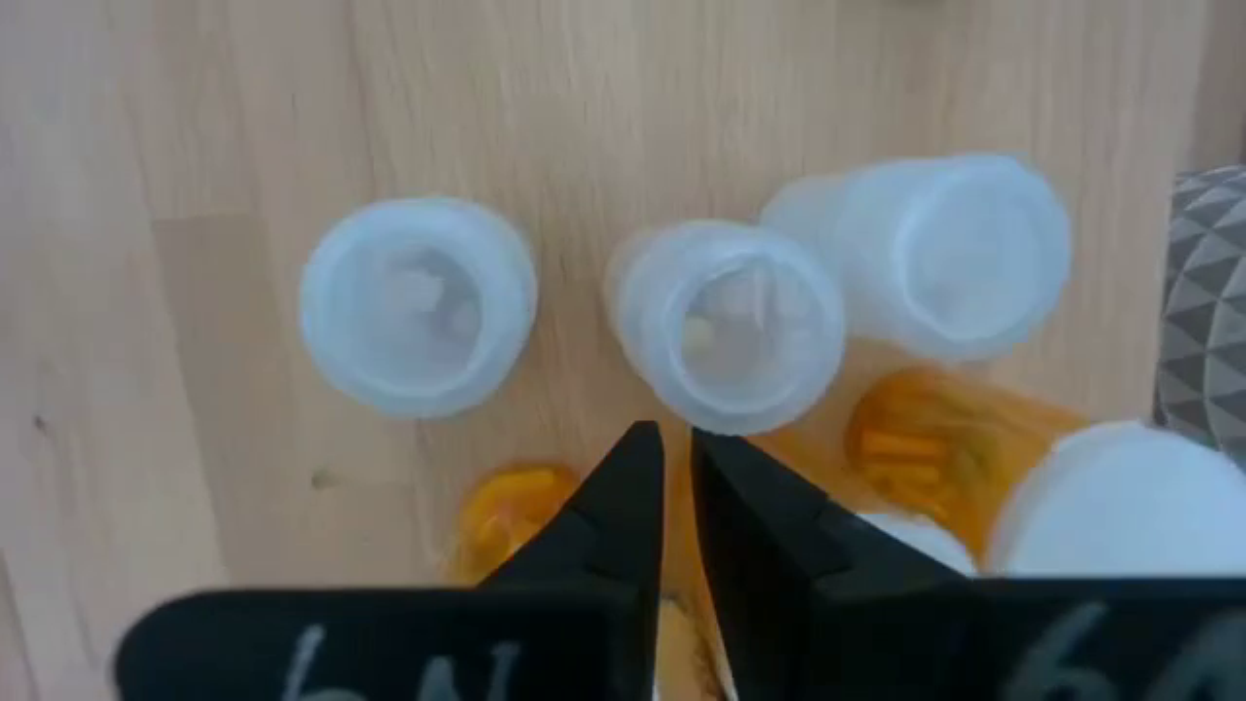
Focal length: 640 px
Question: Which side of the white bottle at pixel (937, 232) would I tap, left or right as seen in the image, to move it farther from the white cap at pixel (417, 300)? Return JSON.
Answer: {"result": "left"}

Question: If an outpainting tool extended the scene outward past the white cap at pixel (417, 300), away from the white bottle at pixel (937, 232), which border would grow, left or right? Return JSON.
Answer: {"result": "left"}

